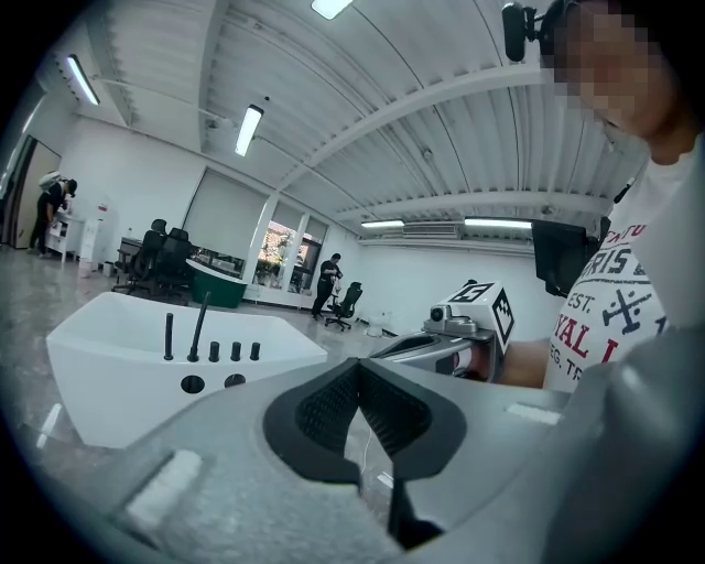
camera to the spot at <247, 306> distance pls 3086 millimetres.
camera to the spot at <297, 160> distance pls 2154 millimetres.
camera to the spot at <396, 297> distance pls 4264 millimetres.
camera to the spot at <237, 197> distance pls 2974 millimetres.
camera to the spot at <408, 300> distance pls 4031 millimetres.
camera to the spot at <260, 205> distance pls 3365 millimetres.
